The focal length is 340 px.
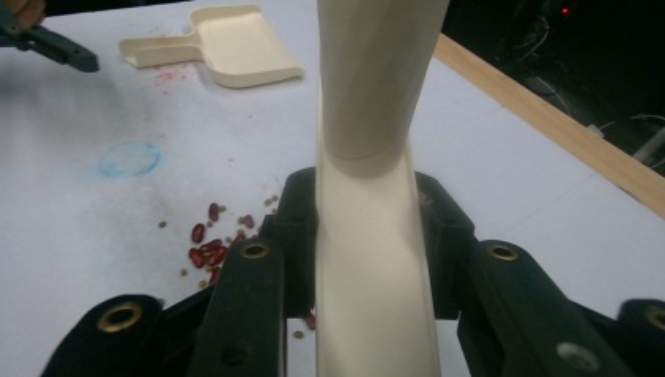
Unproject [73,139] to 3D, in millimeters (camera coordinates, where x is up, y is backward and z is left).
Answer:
(44, -304, 232)

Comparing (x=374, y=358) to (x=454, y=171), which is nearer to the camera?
(x=374, y=358)

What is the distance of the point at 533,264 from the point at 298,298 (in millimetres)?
50

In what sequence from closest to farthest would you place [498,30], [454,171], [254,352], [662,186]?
[254,352] → [454,171] → [662,186] → [498,30]

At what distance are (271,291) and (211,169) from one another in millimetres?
255

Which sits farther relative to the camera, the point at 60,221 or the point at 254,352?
the point at 60,221

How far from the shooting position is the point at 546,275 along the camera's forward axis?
0.212 feet

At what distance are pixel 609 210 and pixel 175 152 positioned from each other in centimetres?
39.8

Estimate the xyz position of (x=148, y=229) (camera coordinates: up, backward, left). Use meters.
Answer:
(-0.030, -0.252, 0.136)

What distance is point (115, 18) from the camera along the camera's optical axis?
44.7cm

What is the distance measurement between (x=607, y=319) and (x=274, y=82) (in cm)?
37.5

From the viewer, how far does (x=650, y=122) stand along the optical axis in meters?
1.358

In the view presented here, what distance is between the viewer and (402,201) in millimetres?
91

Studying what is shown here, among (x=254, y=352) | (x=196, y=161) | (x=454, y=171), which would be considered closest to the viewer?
(x=254, y=352)

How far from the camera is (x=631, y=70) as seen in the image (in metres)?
1.390

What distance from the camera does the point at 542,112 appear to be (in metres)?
0.435

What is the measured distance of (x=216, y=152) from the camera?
31.0 centimetres

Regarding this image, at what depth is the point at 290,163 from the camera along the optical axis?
311mm

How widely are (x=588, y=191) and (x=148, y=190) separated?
0.397 meters

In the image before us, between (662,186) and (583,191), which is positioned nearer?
(583,191)

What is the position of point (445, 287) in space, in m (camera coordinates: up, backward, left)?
(-0.023, -0.081, -0.027)

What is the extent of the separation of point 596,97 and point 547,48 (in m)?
0.337

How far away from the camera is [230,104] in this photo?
0.356 m
